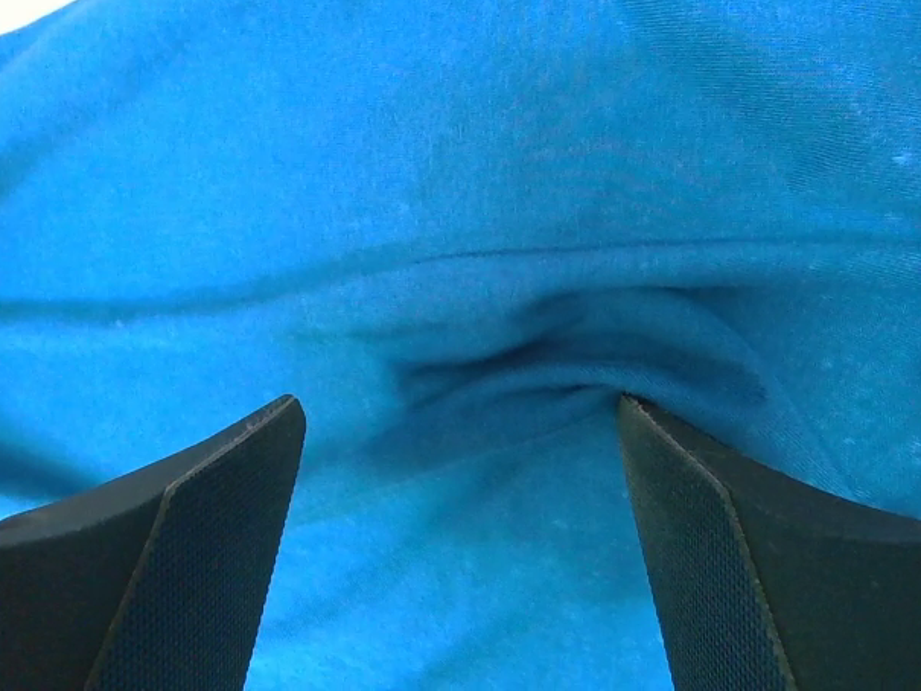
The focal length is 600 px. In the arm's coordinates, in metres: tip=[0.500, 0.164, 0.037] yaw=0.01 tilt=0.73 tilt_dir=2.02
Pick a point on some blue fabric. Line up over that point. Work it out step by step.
Blue fabric: pixel (457, 203)
Where the gripper would land: (482, 386)
Offset right in the image ≈ -0.004 m
Offset up in the image ≈ 0.050 m
Image right, in the arm's axes = (cos(yaw), sin(yaw)) = (cos(0.01), sin(0.01)) = (1.000, 0.010)
Image up, in the arm's axes = (-sin(yaw), cos(yaw)) = (-0.010, 1.000)
Move = offset right * image right + offset up * image up = -0.004 * (1.000, 0.010) + 0.050 * (-0.010, 1.000) = (-0.005, 0.050) m
New position = tip + move = (0.500, 0.164) + (-0.005, 0.050) = (0.495, 0.214) m
Distance to move = sqrt((-0.005)^2 + 0.050^2) = 0.050 m
Already lined up (within 0.02 m)? 0.050 >= 0.02, so no
